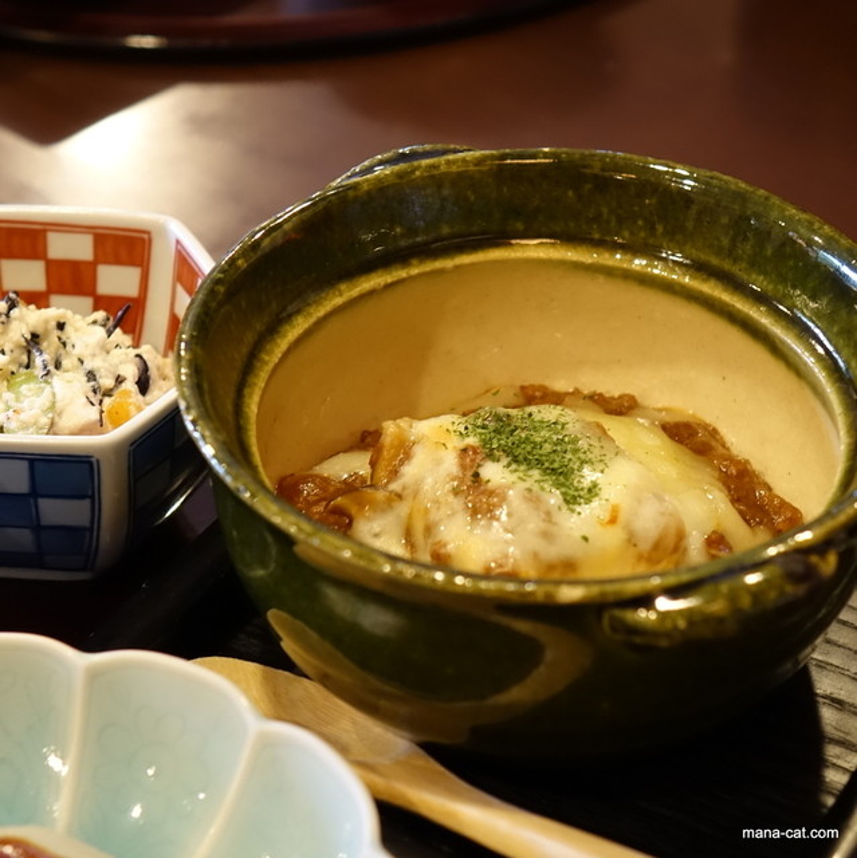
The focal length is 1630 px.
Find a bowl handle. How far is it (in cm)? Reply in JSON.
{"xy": [726, 601], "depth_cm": 27.5}
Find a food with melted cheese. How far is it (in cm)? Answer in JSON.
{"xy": [547, 489], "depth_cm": 33.1}
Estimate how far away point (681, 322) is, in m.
0.377
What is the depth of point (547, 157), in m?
0.369
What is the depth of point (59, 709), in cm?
32.1
